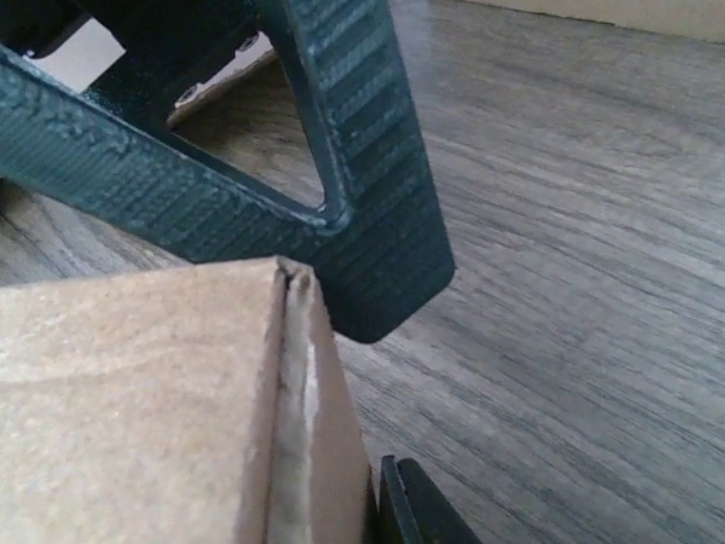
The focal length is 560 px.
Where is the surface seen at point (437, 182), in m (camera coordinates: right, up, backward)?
(0.031, 0.037, -0.234)

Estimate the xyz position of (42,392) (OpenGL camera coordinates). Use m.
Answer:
(-0.032, -0.012, -0.053)

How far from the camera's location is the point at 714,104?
0.799 feet

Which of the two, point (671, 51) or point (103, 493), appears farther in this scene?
point (671, 51)

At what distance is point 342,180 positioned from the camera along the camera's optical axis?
2.51 inches

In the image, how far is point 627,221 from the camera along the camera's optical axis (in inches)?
8.06

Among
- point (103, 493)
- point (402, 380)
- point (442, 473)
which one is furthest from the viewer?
point (402, 380)

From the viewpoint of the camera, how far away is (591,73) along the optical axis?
0.27 m

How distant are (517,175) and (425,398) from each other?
0.358 feet

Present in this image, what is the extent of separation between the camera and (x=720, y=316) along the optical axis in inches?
6.79

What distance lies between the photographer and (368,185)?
0.210ft

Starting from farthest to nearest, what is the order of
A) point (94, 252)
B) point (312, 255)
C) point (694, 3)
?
point (694, 3)
point (94, 252)
point (312, 255)

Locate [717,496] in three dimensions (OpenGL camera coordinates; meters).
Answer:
(0.087, -0.055, -0.138)

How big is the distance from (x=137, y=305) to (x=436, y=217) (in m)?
0.04

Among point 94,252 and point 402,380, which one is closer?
point 402,380

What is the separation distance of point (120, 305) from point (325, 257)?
2.4cm

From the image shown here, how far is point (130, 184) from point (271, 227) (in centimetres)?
1.6

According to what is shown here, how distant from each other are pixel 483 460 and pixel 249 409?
0.384 feet

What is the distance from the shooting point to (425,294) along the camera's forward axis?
0.07 metres

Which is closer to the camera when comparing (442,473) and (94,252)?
(442,473)

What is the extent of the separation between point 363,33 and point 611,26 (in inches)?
11.62

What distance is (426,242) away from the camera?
68mm

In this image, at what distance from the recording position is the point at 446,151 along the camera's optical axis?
248 mm
